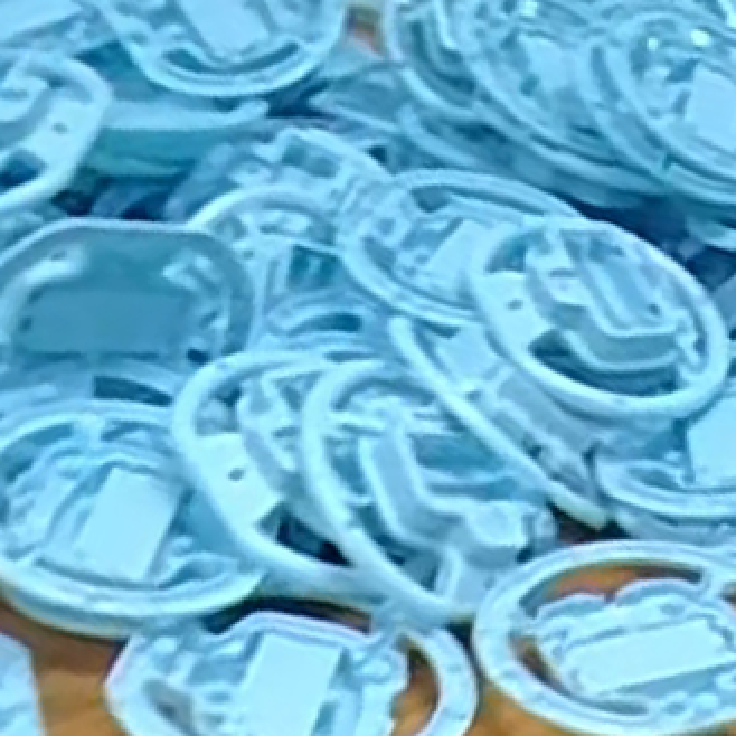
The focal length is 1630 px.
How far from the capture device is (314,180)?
692 millimetres

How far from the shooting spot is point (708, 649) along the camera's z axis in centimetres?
50.7

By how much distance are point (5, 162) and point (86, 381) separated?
91 mm

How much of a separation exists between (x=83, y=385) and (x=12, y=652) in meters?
0.116

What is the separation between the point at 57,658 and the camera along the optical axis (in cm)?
52.8

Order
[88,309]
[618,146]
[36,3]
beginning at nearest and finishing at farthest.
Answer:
[88,309] < [618,146] < [36,3]

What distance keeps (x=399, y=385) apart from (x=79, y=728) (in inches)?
6.23

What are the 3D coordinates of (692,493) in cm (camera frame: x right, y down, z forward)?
(11.4, 4.4, 56.6)

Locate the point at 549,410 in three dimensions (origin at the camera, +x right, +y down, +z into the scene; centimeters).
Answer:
(6.5, 1.5, 57.7)

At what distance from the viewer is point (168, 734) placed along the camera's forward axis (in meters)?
0.449

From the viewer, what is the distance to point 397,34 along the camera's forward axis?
0.799 metres

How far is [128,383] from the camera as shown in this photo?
0.595m

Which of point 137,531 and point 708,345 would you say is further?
point 708,345

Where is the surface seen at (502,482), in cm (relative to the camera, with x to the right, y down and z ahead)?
(4.6, 3.9, 56.0)

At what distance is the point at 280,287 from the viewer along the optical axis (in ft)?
2.083

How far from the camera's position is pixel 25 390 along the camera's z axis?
22.70 inches

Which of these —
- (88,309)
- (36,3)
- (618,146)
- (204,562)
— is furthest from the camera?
(36,3)

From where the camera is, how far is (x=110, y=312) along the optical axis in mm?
590

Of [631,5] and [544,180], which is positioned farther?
[631,5]

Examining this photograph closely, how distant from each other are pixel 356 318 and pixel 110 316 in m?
0.100

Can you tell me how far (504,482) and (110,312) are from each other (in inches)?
6.03

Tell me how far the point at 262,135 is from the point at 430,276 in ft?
0.364

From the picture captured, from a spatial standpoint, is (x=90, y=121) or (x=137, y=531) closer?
(x=137, y=531)
